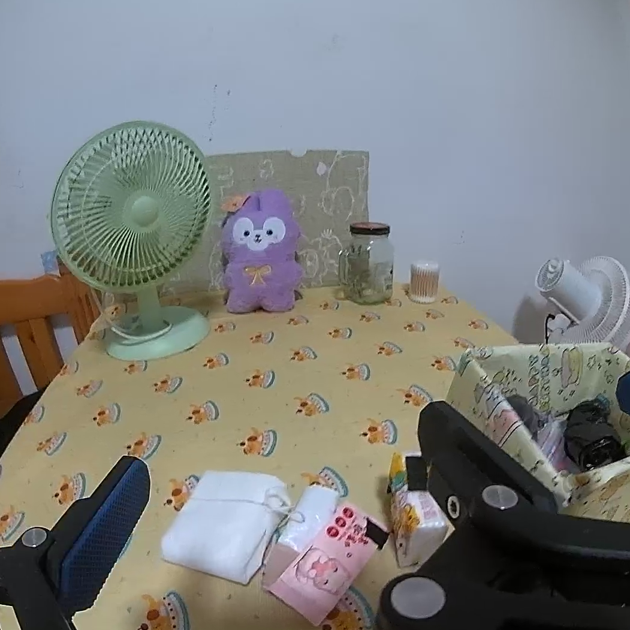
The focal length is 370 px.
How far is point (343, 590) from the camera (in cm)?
20.3
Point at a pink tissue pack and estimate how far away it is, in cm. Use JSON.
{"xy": [322, 575], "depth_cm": 20.7}
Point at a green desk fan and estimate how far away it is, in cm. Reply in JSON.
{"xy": [132, 196], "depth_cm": 36.9}
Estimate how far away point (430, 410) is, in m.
0.100
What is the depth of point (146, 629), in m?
0.178
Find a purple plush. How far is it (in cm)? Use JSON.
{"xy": [262, 275], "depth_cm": 61.4}
